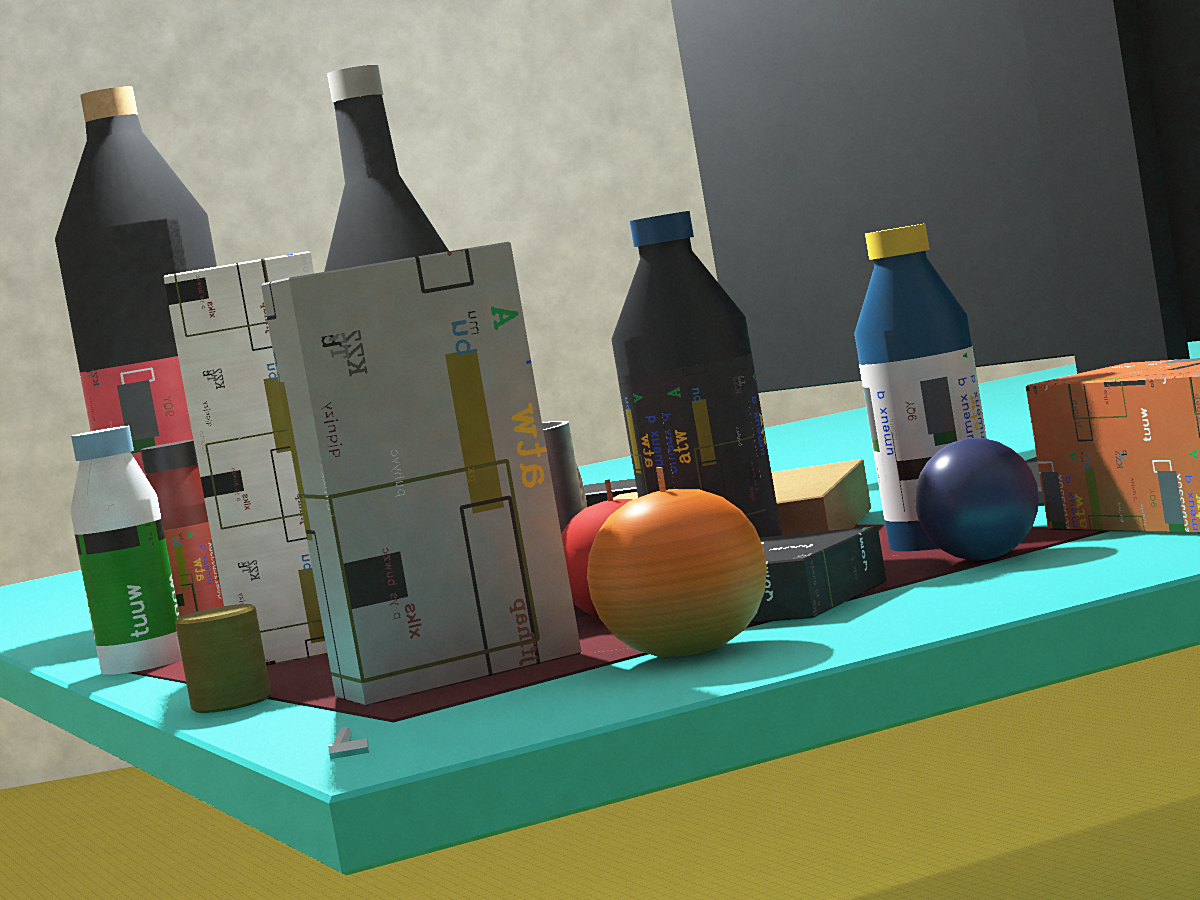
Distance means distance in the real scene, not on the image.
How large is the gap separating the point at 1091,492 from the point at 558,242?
3.36 meters

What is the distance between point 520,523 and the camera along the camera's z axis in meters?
1.04

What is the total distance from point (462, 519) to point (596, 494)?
0.45 m

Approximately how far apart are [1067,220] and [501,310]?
40.9cm

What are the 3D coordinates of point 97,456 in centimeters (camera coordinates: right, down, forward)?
(-25.7, 0.3, 124.3)

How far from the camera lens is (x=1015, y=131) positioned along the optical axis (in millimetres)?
1358

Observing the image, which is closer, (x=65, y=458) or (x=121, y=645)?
(x=121, y=645)

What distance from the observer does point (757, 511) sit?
118.1cm

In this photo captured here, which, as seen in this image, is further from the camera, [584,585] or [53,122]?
[53,122]

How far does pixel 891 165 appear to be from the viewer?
1.41 m

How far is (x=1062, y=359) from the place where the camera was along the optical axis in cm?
452.9

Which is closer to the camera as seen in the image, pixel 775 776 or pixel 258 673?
pixel 258 673

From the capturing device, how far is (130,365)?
1.37 m

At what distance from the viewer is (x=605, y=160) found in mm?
4472

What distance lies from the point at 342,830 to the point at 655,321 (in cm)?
39.5

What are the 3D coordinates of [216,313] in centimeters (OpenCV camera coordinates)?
(-18.5, -6.6, 117.2)

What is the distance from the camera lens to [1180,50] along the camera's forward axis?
1.29 metres
